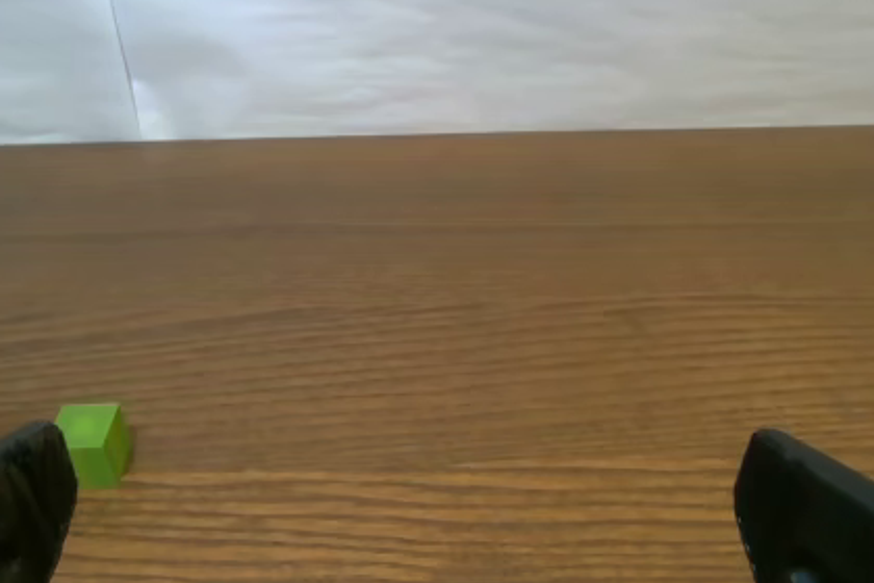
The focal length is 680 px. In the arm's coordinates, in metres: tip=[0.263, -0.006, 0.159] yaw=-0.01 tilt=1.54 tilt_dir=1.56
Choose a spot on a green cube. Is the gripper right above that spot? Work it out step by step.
Green cube: pixel (92, 423)
Spot straight below the gripper: below the picture
Gap right in the picture ≈ -0.145 m
Gap up in the picture ≈ 0.151 m
Picture right, in the arm's axes = (cos(yaw), sin(yaw)) = (cos(-0.01), sin(-0.01)) = (1.000, -0.010)
Picture up, in the arm's axes = (-sin(yaw), cos(yaw)) = (0.010, 1.000)
Move = gap right × picture right + gap up × picture up = -0.145 × (1.000, -0.010) + 0.151 × (0.010, 1.000) = (-0.143, 0.152) m
Goal = tip + move = (0.263, -0.006) + (-0.143, 0.152) = (0.120, 0.146) m
Length of the move = √((-0.143)² + 0.152²) = 0.209 m
Lined up (within 0.02 m)? 0.209 ≥ 0.02, so no
